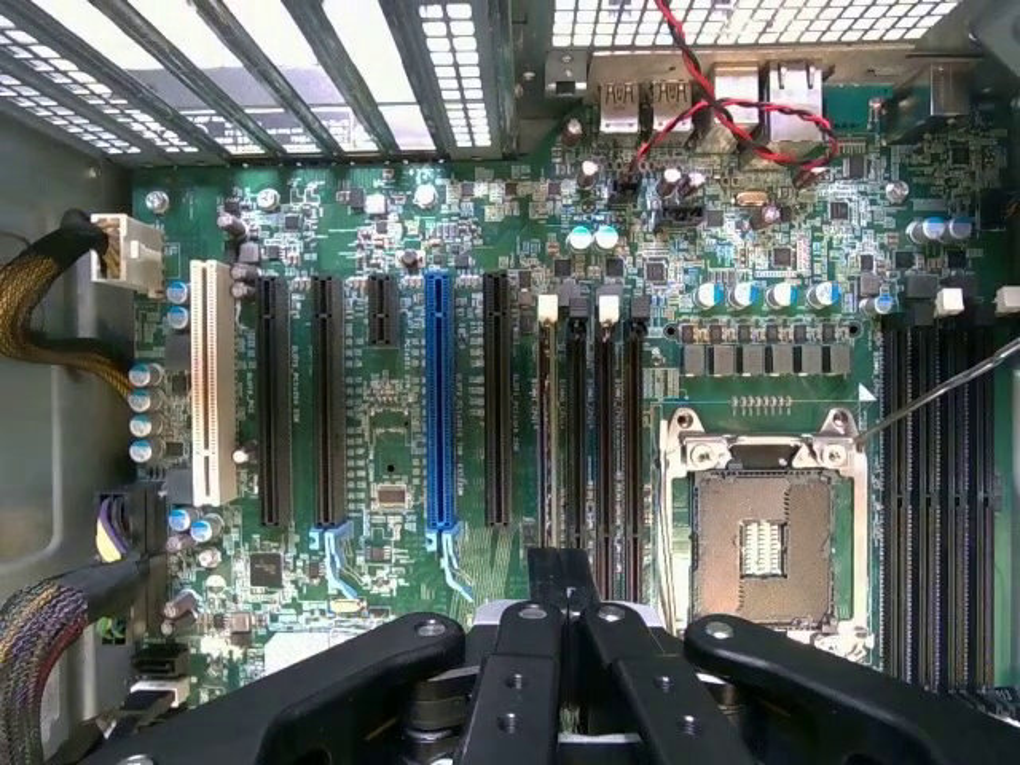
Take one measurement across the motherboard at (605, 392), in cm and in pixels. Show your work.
Actual size ≈ 28.7 cm
Edges: (133, 405), (932, 384)
Size in the image = √((932 - 133)² + (405 - 384)²) = 799 px
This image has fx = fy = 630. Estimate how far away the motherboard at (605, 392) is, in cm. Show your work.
Distance from the camera = focal length · actual size / size in the image = 630 · 28.7 / 799 = 22.6 cm
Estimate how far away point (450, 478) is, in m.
0.224
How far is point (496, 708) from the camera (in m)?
0.079
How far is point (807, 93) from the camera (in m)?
0.197
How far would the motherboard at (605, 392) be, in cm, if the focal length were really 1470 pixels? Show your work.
Distance from the camera = focal length · actual size / size in the image = 1470 · 28.7 / 799 = 52.8 cm
